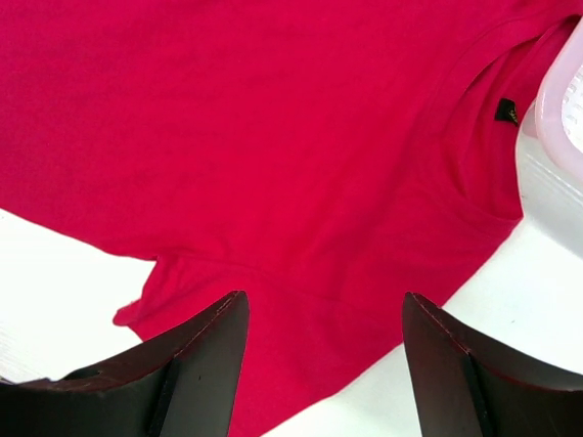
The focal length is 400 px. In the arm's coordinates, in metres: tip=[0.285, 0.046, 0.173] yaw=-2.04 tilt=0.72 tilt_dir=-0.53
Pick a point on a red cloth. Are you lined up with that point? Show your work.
Red cloth: pixel (308, 156)
Where the gripper would land if lowered vertically: (316, 242)
Offset right in the picture ≈ -0.004 m
Offset up in the picture ≈ 0.066 m
Picture right, in the arm's axes = (cos(yaw), sin(yaw)) = (cos(-2.04), sin(-2.04)) = (-0.452, -0.892)
Picture up, in the arm's axes = (-sin(yaw), cos(yaw)) = (0.892, -0.452)
Move = offset right * picture right + offset up * picture up = -0.004 * (-0.452, -0.892) + 0.066 * (0.892, -0.452) = (0.061, -0.026) m
New position = tip + move = (0.285, 0.046) + (0.061, -0.026) = (0.346, 0.020) m
Distance to move = sqrt(0.061^2 + (-0.026)^2) = 0.066 m
Lined up (within 0.02 m)? 0.066 >= 0.02, so no
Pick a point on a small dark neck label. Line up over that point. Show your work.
Small dark neck label: pixel (505, 113)
Where the gripper would land if lowered vertically: (316, 242)
Offset right in the picture ≈ 0.142 m
Offset up in the picture ≈ 0.096 m
Picture right, in the arm's axes = (cos(yaw), sin(yaw)) = (cos(-2.04), sin(-2.04)) = (-0.452, -0.892)
Picture up, in the arm's axes = (-sin(yaw), cos(yaw)) = (0.892, -0.452)
Move = offset right * picture right + offset up * picture up = 0.142 * (-0.452, -0.892) + 0.096 * (0.892, -0.452) = (0.021, -0.170) m
New position = tip + move = (0.285, 0.046) + (0.021, -0.170) = (0.306, -0.124) m
Distance to move = sqrt(0.021^2 + (-0.170)^2) = 0.171 m
Lined up before moving (within 0.02 m)? 0.171 >= 0.02, so no
